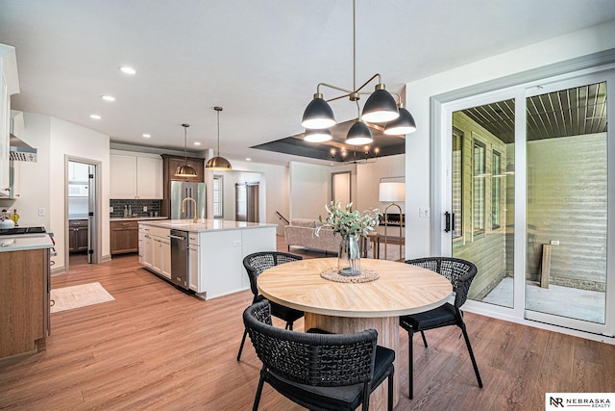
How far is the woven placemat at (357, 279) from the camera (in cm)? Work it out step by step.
Edges: (320, 275), (379, 277)
Physical span ≈ 35.6 cm
Span in pixels = √((379 − 320)² + (277 − 275)²) = 59 px
Focal length ≈ 290 px
Depth = focal length × physical span / span in pixels = 290 × 35.6 / 59 = 175.0 cm
